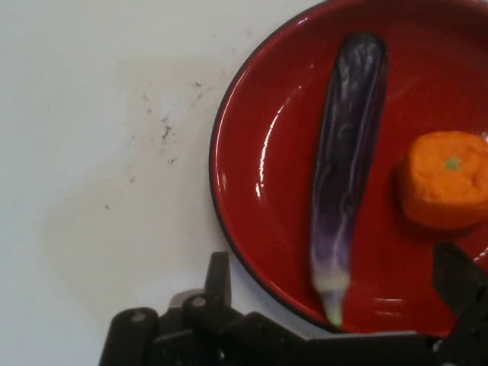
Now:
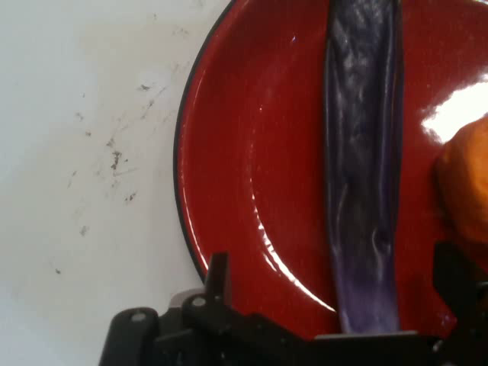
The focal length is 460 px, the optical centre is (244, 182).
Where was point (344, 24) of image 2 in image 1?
[346, 60]
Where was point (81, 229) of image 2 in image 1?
[131, 179]
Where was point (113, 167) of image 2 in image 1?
[163, 137]
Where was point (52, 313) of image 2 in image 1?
[98, 235]
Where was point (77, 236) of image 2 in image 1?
[127, 183]
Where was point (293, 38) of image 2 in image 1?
[311, 66]
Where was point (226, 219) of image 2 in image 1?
[241, 182]
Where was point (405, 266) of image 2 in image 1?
[362, 235]
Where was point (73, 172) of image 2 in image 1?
[133, 137]
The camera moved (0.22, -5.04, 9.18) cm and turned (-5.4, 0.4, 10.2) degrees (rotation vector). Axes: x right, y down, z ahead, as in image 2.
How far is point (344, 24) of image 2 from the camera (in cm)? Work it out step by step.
Same point in image 1: (346, 60)
Lens distortion: small
With the camera's turn undone = (346, 60) rotated by (5.4, -0.4, -10.2) degrees = (318, -4)
Parallax in y = -4 - 24 = -28 px
Pixels from centre = -4 - 182 = -186 px
Depth = (focal length × move down - pixels from centre × move ahead) / parallax = (460 × (-5.04) - (-186) × 9.18) / (-28) = (-2318.4 - (-1707.48)) / (-28) = -610.92 / (-28) = 21.8 cm
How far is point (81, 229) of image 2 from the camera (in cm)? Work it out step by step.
Same point in image 1: (131, 179)
Lens distortion: small
With the camera's turn undone = (131, 179) rotated by (5.4, -0.4, -10.2) degrees = (125, 156)
Parallax in y = 156 - 229 = -73 px
Pixels from centre = 156 - 182 = -26 px
Depth = (focal length × move down - pixels from centre × move ahead) / parallax = (460 × (-5.04) - (-26) × 9.18) / (-73) = (-2318.4 - (-238.68)) / (-73) = -2079.72 / (-73) = 28.5 cm
